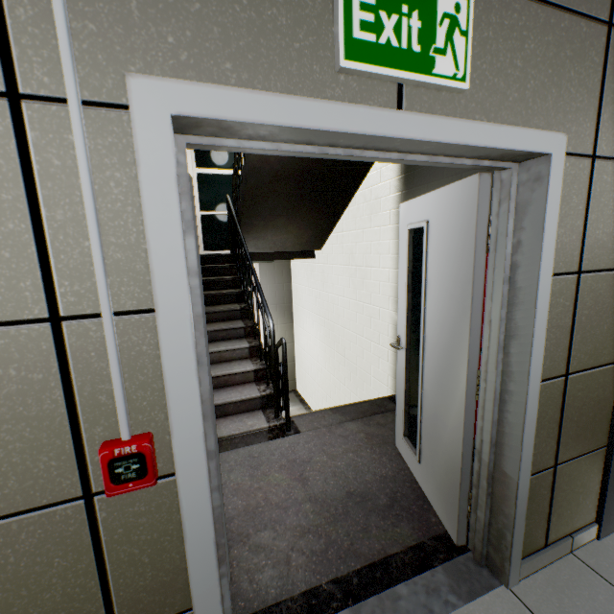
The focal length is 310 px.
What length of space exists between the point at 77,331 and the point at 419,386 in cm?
202

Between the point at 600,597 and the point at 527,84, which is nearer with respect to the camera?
the point at 527,84

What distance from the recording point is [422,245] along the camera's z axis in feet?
6.88

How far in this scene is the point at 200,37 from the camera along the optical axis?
77 cm

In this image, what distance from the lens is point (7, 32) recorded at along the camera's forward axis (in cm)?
65

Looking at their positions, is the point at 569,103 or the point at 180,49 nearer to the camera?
the point at 180,49

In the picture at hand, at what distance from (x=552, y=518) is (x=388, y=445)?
1256 millimetres

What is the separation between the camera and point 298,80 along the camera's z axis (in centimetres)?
87

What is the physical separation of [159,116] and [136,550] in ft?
3.98

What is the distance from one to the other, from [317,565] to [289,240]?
4.16 metres

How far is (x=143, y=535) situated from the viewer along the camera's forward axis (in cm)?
92

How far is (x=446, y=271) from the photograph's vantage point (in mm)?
1766

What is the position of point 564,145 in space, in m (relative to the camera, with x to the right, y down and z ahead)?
(1.03, -0.64, 1.22)

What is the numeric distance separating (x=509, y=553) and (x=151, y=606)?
1653 millimetres

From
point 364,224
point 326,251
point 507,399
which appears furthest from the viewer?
point 326,251

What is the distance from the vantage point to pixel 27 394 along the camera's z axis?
0.76m

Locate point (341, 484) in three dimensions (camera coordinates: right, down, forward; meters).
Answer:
(0.26, 1.35, 2.32)

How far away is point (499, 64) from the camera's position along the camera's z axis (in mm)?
1089

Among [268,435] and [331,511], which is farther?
[268,435]

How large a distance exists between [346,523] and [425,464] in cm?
67

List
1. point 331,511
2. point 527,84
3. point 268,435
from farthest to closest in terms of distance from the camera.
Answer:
1. point 268,435
2. point 331,511
3. point 527,84

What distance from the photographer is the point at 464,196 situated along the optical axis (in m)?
1.56

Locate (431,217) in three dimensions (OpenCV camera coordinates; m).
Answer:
(0.77, -0.56, 1.91)
